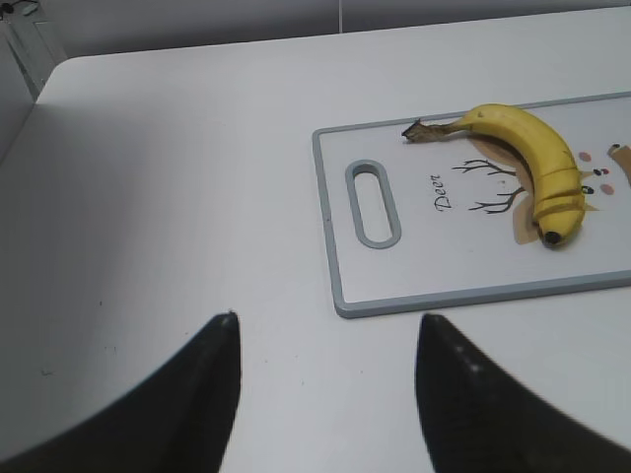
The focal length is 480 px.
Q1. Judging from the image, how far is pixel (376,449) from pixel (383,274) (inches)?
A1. 5.3 inches

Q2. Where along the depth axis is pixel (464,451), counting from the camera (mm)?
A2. 85 millimetres

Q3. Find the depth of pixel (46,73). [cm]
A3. 65.5 centimetres

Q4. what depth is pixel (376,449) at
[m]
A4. 0.320 metres

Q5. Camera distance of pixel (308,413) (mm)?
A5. 337 millimetres

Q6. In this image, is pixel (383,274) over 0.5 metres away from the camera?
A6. No

